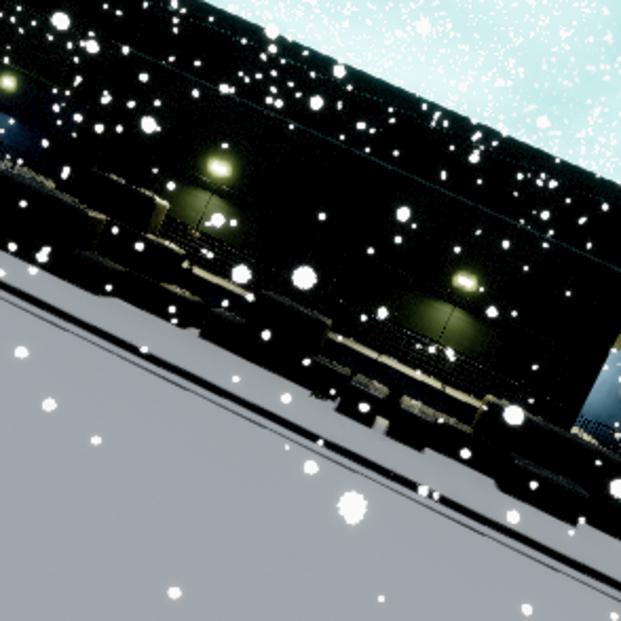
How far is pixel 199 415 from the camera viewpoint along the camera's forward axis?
1234 centimetres

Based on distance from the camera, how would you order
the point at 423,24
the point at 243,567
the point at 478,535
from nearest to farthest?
the point at 423,24 < the point at 243,567 < the point at 478,535

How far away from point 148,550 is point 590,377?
49.2 feet

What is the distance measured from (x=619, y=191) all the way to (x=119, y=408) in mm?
21766

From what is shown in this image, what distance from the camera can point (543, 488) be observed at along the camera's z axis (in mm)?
15397

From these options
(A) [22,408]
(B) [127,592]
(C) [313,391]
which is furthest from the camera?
(C) [313,391]

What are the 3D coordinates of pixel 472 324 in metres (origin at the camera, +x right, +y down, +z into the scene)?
(4.80, 0.44, 19.43)

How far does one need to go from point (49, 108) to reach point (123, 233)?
15.4 metres

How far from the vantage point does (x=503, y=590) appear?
10.1 meters

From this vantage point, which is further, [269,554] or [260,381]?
[260,381]

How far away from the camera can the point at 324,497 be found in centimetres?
1084

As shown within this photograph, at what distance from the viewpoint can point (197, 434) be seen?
11.3 metres

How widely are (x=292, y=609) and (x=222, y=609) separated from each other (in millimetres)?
884

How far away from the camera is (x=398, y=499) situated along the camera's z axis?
40.8 feet

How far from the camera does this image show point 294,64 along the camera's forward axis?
92.2 ft

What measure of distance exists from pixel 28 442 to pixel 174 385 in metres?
5.24

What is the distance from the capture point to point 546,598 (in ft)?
34.7

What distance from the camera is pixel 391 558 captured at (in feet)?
31.2

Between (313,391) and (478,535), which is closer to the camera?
(478,535)

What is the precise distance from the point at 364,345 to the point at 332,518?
860cm

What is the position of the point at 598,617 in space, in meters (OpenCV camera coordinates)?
(4.85, 5.16, 10.76)

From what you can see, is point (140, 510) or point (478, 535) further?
point (478, 535)

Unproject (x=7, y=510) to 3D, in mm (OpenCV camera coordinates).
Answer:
(-2889, 1945, 6702)
